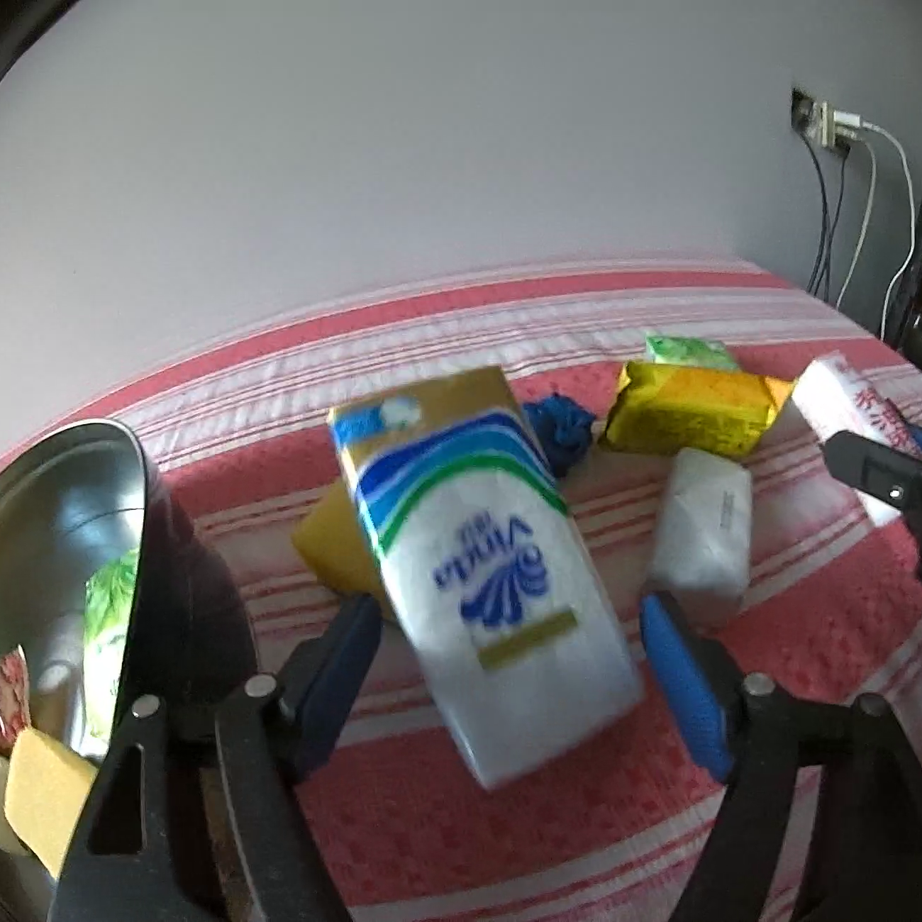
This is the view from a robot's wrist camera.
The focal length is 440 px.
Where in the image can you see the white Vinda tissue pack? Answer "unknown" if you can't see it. (501, 568)
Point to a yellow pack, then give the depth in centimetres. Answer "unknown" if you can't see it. (327, 550), 12.4 cm
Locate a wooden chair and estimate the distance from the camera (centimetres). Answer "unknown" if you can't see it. unknown
